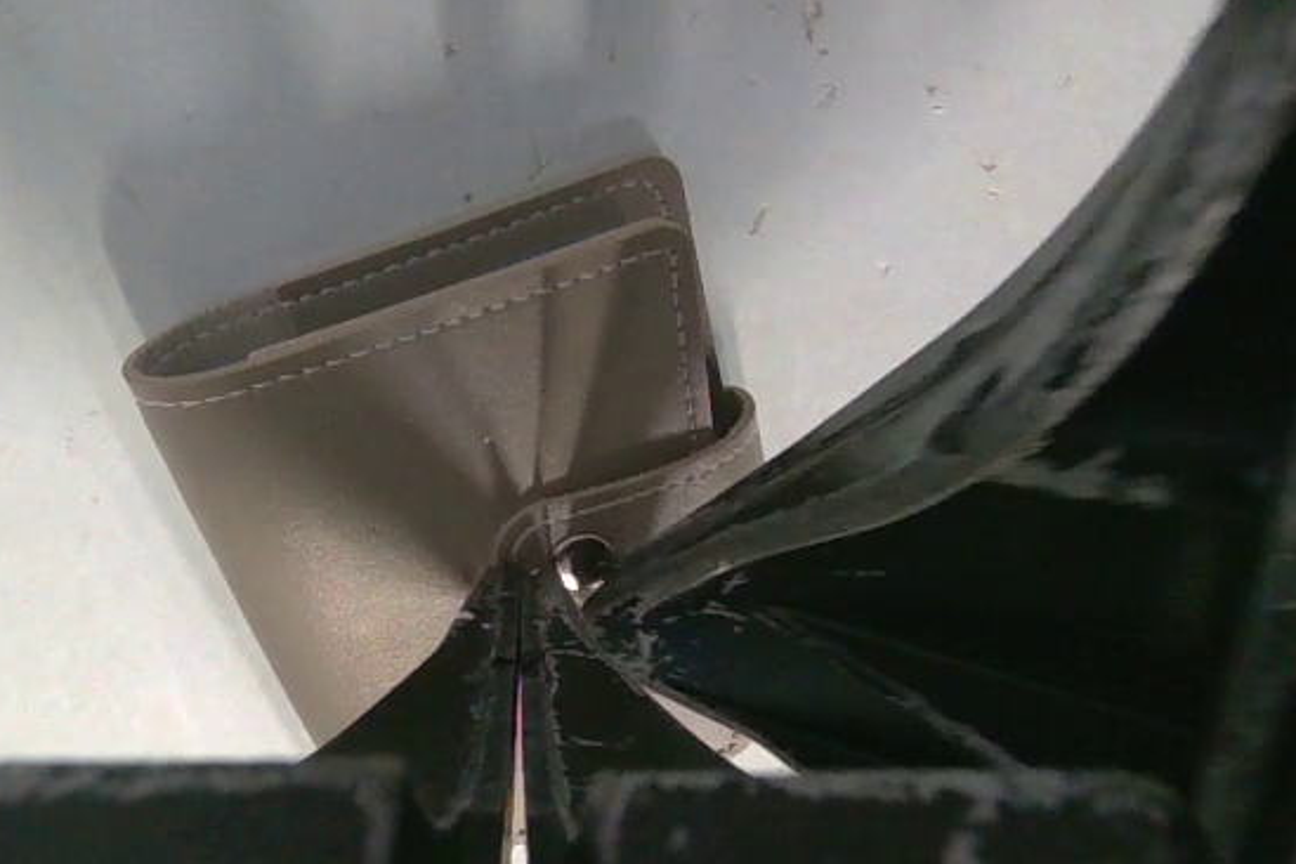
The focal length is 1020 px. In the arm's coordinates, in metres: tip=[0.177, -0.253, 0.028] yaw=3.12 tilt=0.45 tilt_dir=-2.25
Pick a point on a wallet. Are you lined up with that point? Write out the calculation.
Wallet: at (447, 409)
Spot straight below the gripper: (487, 524)
Error right in the image ~ -0.010 m
Error up in the image ~ 0.031 m
Image right, in the arm's axes = (cos(yaw), sin(yaw)) = (cos(3.12), sin(3.12)) = (-1.000, 0.022)
Image up, in the arm's axes = (-sin(yaw), cos(yaw)) = (-0.022, -1.000)
Move = error right * image right + error up * image up = -0.010 * (-1.000, 0.022) + 0.031 * (-0.022, -1.000) = (0.009, -0.031) m
Goal = tip + move = (0.177, -0.253) + (0.009, -0.031) = (0.186, -0.284) m
Distance to move = sqrt(0.009**2 + (-0.031)**2) = 0.032 m
Lined up (within 0.02 m)? 0.032 >= 0.02, so no
